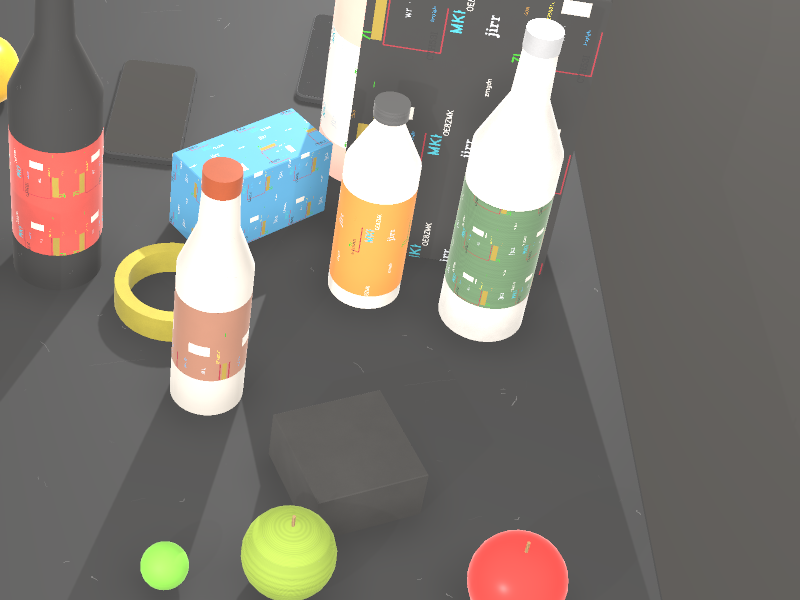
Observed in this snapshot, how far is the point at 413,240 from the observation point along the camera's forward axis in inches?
57.96

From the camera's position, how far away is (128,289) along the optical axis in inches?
53.91

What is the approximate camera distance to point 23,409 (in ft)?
4.225

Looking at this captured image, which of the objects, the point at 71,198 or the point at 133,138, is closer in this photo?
the point at 71,198

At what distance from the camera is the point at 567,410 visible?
1368 millimetres

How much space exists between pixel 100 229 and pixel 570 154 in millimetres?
409

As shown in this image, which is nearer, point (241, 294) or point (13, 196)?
point (241, 294)

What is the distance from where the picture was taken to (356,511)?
122.5 centimetres

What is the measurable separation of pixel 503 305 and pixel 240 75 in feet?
1.431

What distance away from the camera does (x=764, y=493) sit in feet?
5.406

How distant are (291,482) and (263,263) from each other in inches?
10.68

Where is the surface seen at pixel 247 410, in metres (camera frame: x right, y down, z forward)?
(-0.124, 0.090, 1.319)

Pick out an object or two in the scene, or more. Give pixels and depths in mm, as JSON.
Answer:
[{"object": "bottle", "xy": [375, 208], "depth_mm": 1348}]

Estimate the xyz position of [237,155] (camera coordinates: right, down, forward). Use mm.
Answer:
(-144, -128, 1430)

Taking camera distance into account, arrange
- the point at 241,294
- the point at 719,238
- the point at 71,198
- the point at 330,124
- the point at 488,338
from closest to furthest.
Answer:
the point at 241,294 → the point at 71,198 → the point at 488,338 → the point at 330,124 → the point at 719,238

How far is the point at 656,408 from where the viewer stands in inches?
80.90

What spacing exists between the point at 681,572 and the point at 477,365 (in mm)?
633

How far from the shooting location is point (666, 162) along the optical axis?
2.088 metres
